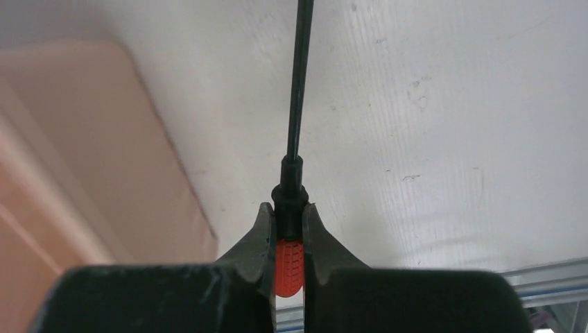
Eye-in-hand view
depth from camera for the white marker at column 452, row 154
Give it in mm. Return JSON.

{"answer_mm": null}

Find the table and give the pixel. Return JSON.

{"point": [451, 139]}

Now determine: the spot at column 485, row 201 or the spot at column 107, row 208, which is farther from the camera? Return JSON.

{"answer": "spot at column 485, row 201"}

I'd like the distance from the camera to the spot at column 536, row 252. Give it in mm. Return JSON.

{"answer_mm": 344}

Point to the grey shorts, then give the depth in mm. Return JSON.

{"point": null, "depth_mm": null}

